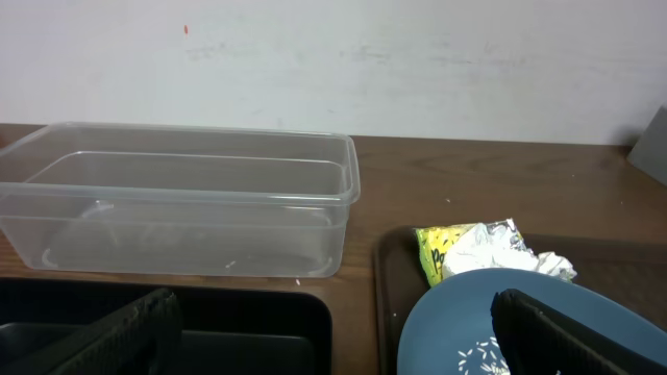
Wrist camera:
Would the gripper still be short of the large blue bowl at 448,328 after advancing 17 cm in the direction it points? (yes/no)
No.
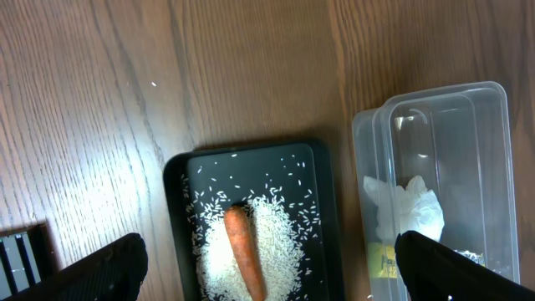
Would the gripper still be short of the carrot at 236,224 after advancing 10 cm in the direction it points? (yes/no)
Yes.
